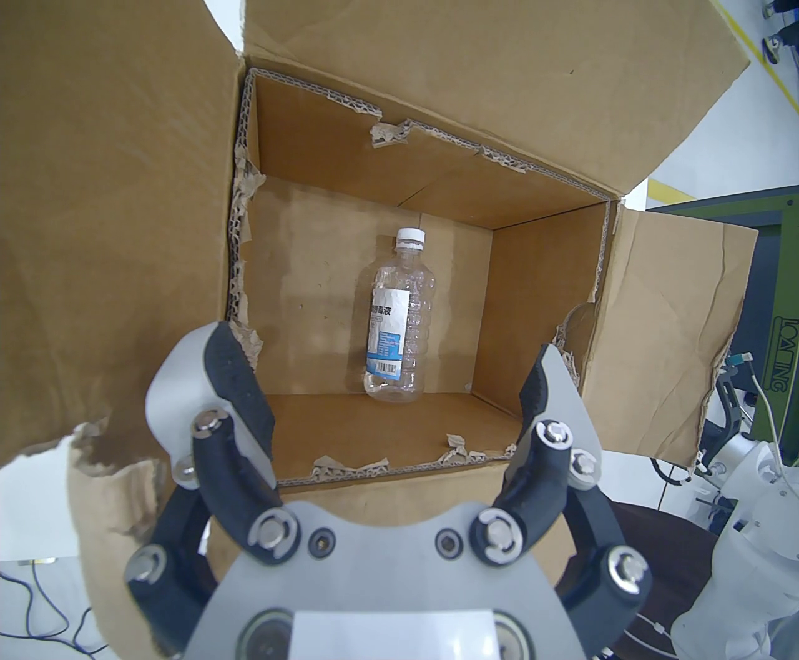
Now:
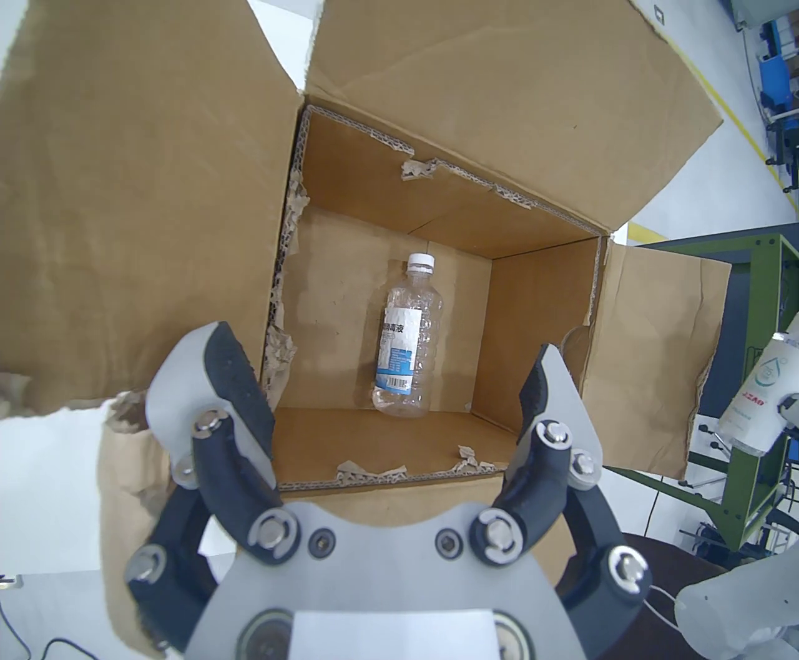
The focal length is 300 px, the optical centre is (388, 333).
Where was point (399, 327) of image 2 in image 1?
[387, 310]
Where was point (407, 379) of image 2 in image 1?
[396, 363]
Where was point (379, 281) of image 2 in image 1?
[367, 259]
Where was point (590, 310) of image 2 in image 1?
[596, 286]
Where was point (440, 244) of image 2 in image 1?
[434, 216]
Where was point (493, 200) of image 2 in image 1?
[482, 164]
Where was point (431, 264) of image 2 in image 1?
[421, 239]
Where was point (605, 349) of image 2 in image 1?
[612, 328]
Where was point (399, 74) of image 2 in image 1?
[350, 20]
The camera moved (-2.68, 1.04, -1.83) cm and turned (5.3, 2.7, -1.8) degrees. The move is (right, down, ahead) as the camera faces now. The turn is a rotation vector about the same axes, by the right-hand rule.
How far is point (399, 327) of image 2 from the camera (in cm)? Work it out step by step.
Match in image 1: (387, 310)
Lens distortion: small
Corrected for the turn = (387, 310) rotated by (-5.3, -2.7, 1.8) degrees = (373, 338)
Parallax in x = 373 - 399 = -26 px
Pixels from centre = 373 - 388 = -15 px
Depth = (focal length * move right - pixels from centre * move ahead) / parallax = (300 * (-2.68) - (-15) * (-1.83)) / (-26) = (-804 - 27.45) / (-26) = -831.45 / (-26) = 32.0 cm
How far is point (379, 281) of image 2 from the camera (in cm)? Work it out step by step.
Match in image 1: (367, 259)
Lens distortion: small
Corrected for the turn = (367, 259) rotated by (-5.3, -2.7, 1.8) degrees = (355, 287)
Parallax in x = 355 - 379 = -24 px
Pixels from centre = 355 - 388 = -33 px
Depth = (focal length * move right - pixels from centre * move ahead) / parallax = (300 * (-2.68) - (-33) * (-1.83)) / (-24) = (-804 - 60.39) / (-24) = -864.39 / (-24) = 36.0 cm
